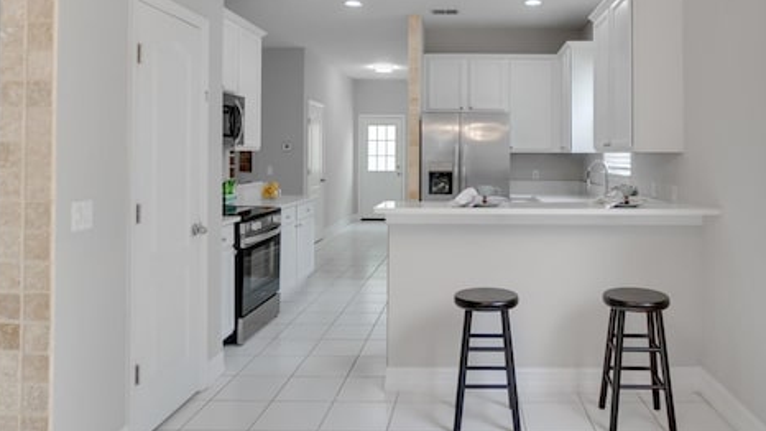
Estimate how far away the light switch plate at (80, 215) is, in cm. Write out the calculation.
Opposite edges: (81, 200), (81, 231)
Real size ≈ 12.2 cm
Size in pixels = 231 - 200 = 31 px
Focal length ≈ 580 px
Distance from the camera = focal length · real size / size in pixels = 580 · 12.2 / 31 = 228.3 cm
